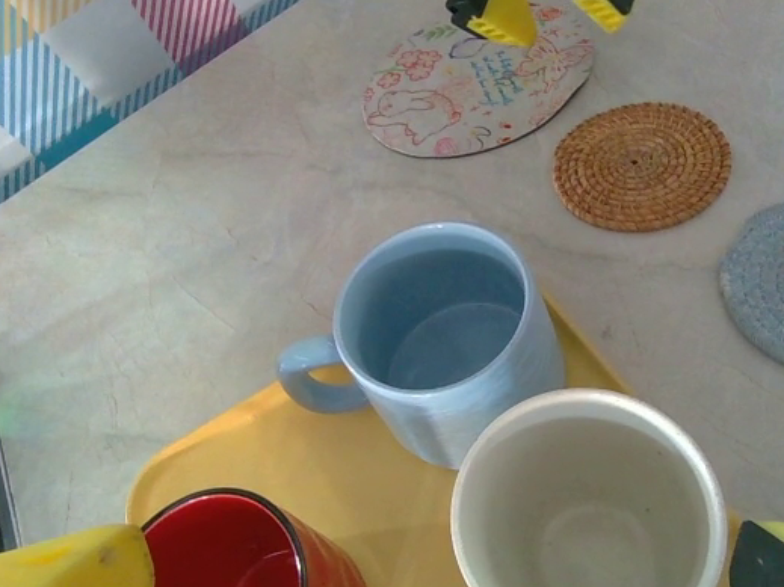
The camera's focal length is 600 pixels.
**Question:** From the middle of the image, which direction, right or left, should a sideways sweep go so that it reaches the border having never met the cream cup?
**Answer:** Left.

**Question:** Coming at the cream cup from the side nearest the gripper: is that from the right or left in the image?
**Answer:** Left.

